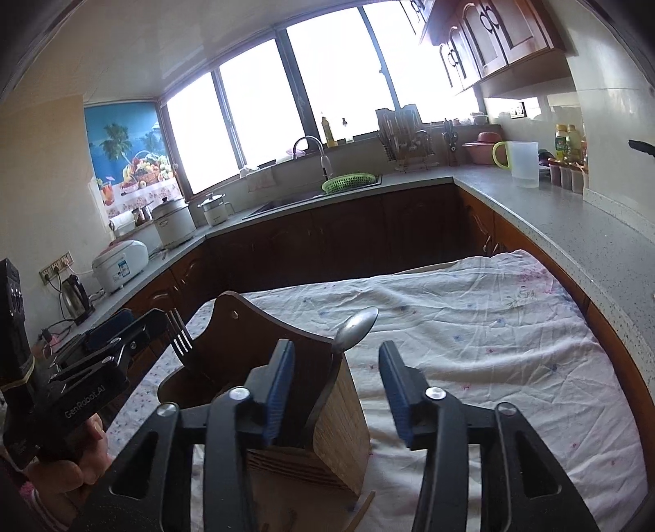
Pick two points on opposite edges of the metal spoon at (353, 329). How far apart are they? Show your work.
Physical size ≈ 1.4 cm
Edges: (345, 321), (363, 338)
Size in pixels = sqrt((363 - 345)^2 + (338 - 321)^2) = 25 px
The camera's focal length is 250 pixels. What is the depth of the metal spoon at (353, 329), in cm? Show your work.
Depth = focal length * physical size / size in pixels = 250 * 1.4 / 25 = 14.0 cm
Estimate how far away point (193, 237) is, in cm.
150.0
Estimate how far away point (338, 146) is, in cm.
150.4
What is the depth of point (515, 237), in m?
0.50
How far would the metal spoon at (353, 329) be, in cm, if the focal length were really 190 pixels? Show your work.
Depth = focal length * physical size / size in pixels = 190 * 1.4 / 25 = 10.6 cm
